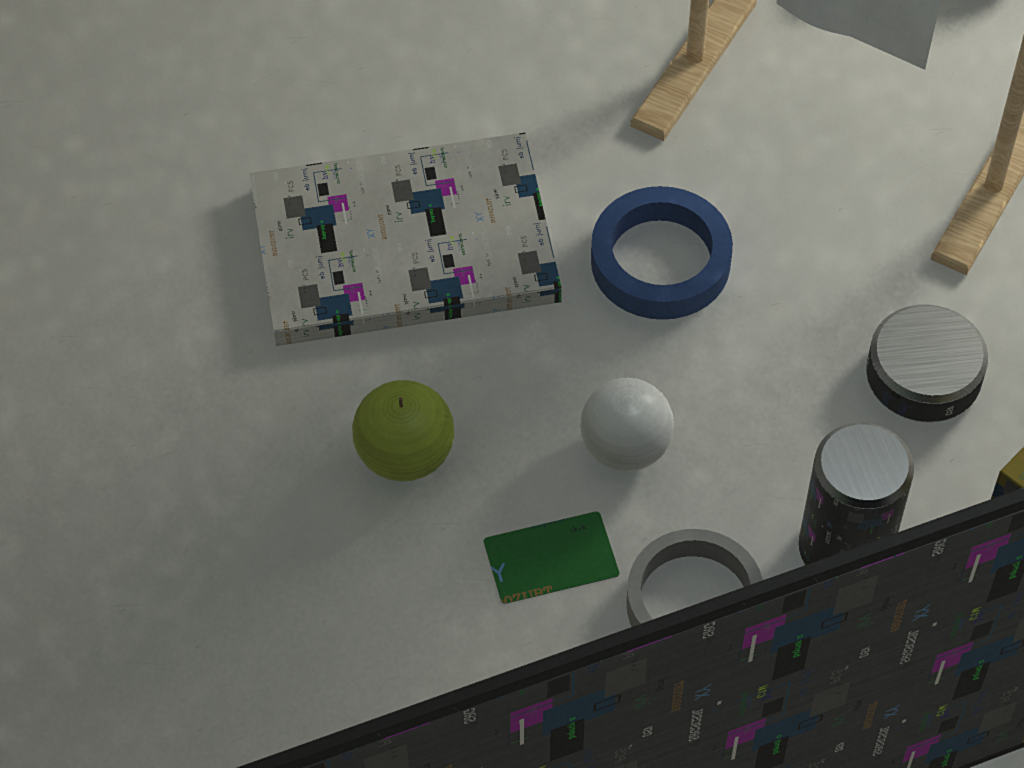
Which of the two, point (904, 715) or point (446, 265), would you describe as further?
point (446, 265)

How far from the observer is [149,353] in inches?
71.40

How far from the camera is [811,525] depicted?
65.60 inches

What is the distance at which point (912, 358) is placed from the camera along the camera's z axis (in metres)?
1.765

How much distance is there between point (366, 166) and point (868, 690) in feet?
2.251

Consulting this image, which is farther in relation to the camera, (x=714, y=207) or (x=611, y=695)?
(x=714, y=207)

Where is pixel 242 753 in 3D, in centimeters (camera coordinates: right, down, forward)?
(-18.1, 24.9, 164.4)

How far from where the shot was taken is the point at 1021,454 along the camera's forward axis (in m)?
1.586

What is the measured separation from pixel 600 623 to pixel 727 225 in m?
0.337

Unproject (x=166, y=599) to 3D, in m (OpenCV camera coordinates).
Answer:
(-0.241, 0.150, 1.706)

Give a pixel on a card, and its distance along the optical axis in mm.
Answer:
(551, 557), 1720 mm

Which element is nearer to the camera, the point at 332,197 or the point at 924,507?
the point at 924,507

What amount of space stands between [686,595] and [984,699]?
0.980 feet

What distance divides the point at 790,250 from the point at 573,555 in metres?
0.311

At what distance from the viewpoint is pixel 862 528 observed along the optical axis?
162.9cm

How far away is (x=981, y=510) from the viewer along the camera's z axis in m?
1.233

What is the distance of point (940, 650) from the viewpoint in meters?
1.361

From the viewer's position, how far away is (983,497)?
1744 millimetres
